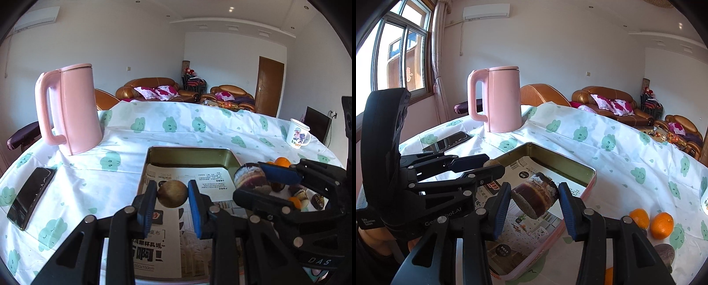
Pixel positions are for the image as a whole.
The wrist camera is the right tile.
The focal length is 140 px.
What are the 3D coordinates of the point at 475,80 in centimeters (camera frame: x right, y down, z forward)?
(-16.7, -20.3, 32.0)

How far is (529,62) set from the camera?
2051mm

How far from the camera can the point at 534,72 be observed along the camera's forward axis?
217.1cm

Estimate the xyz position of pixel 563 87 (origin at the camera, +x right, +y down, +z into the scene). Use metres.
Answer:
(0.601, -1.291, 2.445)

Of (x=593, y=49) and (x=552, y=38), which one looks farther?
(x=593, y=49)

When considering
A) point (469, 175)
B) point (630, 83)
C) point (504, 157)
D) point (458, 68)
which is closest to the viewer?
point (469, 175)

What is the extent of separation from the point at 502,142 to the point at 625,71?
4003mm

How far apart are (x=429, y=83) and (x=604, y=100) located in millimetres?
2989

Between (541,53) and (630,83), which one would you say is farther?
(630,83)

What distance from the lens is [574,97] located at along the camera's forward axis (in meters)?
2.477

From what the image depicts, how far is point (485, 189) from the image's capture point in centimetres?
21.4

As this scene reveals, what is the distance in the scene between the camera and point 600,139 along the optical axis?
36.8 centimetres

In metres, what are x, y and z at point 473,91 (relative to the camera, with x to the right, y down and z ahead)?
(-0.173, -0.172, 0.334)

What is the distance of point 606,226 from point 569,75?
2.863 meters

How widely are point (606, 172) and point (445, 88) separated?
2.542 meters

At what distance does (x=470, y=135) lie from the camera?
1.345ft

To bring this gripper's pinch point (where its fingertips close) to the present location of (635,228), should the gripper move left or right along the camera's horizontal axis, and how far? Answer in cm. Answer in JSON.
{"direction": "right", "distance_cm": 5.9}

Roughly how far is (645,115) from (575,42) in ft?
7.807

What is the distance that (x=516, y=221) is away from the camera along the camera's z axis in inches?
6.65

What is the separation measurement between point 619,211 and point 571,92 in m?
2.788

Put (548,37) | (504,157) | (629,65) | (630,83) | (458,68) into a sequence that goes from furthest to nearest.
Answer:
(630,83) > (629,65) > (548,37) > (458,68) > (504,157)

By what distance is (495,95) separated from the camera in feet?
1.233

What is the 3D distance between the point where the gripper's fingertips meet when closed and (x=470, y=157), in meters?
0.092

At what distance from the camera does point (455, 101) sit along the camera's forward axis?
197.9 centimetres

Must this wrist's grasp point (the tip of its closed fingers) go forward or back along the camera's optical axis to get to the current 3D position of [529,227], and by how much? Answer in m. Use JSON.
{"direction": "forward", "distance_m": 0.033}

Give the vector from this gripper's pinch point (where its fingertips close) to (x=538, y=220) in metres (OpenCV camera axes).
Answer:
(0.006, 0.061, 0.044)

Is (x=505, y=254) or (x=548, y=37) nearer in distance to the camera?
(x=505, y=254)
